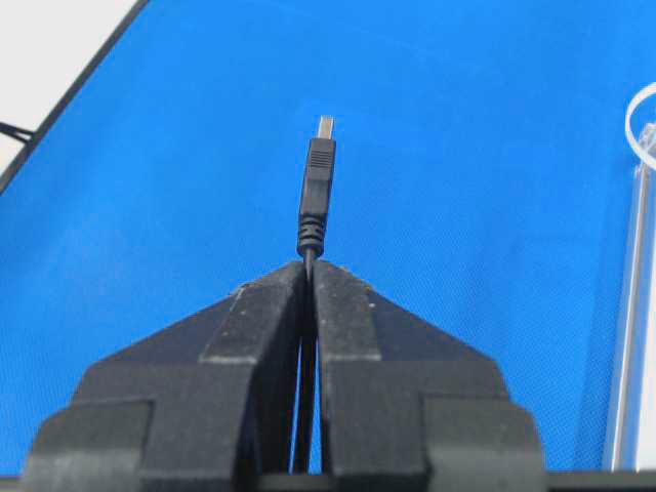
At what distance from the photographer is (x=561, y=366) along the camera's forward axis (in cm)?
25.3

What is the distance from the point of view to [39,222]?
283 millimetres

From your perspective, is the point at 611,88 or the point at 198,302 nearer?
the point at 198,302

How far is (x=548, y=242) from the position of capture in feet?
0.93

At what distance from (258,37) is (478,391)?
304 millimetres

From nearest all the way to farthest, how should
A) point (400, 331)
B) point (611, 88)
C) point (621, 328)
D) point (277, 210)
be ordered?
point (400, 331), point (621, 328), point (277, 210), point (611, 88)

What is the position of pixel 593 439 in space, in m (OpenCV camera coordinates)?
(0.097, 0.066, 0.239)

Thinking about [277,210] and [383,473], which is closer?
[383,473]

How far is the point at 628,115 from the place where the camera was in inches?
9.71

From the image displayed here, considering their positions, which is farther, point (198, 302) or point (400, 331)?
point (198, 302)

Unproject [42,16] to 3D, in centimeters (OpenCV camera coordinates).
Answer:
(-15.1, -12.8, 35.7)

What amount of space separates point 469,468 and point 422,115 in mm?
272

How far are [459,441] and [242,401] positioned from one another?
0.02 m

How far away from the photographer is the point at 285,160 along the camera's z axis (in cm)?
30.3

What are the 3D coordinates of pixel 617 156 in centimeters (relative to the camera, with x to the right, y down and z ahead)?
(13.6, -4.6, 30.8)

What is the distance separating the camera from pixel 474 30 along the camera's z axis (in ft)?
1.16

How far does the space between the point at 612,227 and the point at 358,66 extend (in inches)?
5.68

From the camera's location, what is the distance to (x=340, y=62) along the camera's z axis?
337 millimetres

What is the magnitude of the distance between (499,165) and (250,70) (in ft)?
0.43

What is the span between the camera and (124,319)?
26.0 centimetres

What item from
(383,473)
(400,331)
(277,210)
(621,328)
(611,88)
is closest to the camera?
(383,473)

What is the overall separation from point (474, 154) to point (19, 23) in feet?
0.81

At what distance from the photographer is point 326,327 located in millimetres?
97
